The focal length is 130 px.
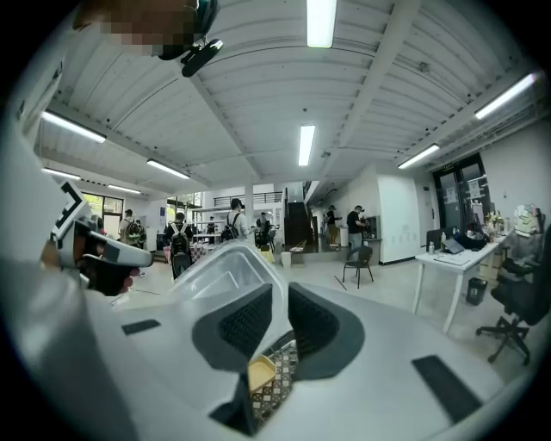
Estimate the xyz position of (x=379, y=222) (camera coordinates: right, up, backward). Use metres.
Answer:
(2.616, -0.088, -2.926)

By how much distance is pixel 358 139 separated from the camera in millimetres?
2217

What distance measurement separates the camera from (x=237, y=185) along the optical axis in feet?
13.739

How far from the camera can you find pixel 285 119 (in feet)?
5.989

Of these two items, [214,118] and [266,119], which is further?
[266,119]

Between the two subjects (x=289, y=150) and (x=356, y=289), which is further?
(x=289, y=150)

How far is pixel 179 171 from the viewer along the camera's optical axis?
250.5 centimetres

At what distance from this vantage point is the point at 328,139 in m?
2.364

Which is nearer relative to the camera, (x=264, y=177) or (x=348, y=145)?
(x=348, y=145)

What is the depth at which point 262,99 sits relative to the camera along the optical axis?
1407 millimetres

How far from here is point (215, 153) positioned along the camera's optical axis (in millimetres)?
2616

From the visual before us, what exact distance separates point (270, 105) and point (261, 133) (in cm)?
67.2

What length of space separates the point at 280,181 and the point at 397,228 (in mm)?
3665

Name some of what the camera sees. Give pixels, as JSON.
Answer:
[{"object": "yellow tray", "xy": [261, 371]}, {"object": "container", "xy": [219, 276]}]

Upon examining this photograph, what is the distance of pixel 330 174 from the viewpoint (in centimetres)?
399.5

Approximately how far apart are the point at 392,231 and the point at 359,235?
35.43 inches

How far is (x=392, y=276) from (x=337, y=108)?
326.3 cm

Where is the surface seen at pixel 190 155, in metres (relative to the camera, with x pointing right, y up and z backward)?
(-2.073, 1.490, -2.503)
